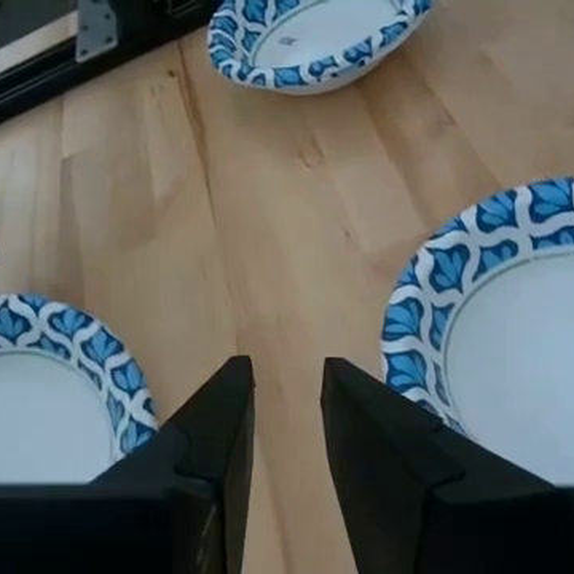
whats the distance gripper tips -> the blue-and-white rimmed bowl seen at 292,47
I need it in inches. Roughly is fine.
16 inches
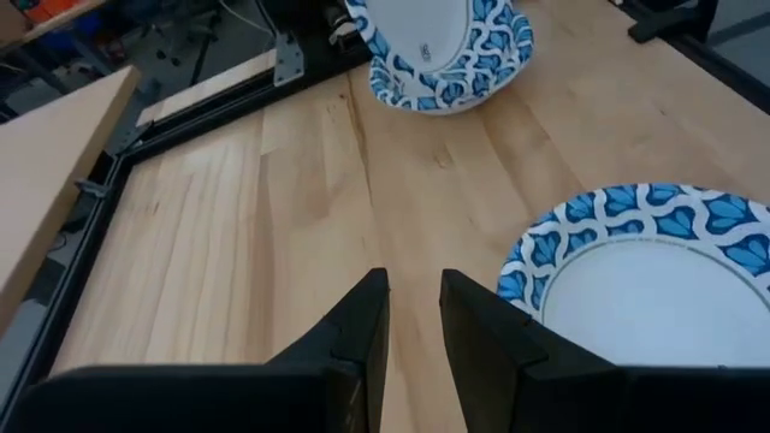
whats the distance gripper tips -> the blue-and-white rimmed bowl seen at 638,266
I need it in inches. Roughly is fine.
9 inches
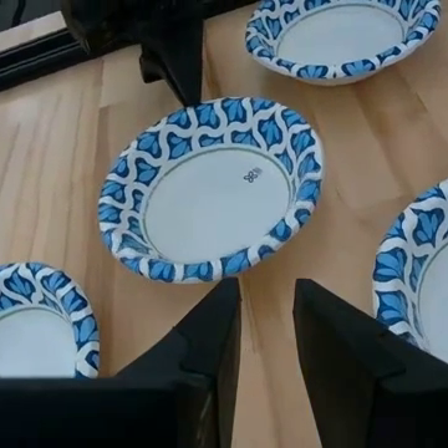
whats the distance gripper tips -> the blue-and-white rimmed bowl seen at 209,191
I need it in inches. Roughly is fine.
10 inches
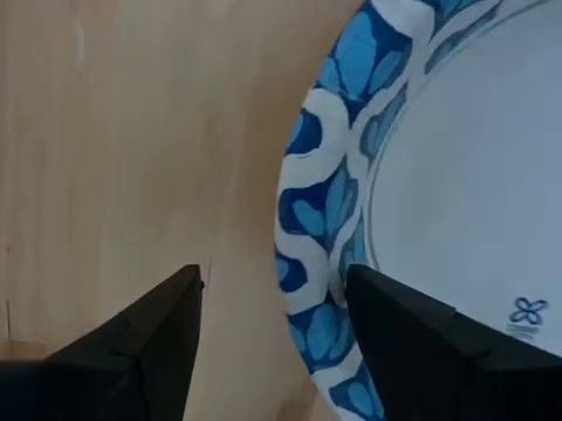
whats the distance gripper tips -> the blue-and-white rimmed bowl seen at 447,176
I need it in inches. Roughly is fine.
3 inches
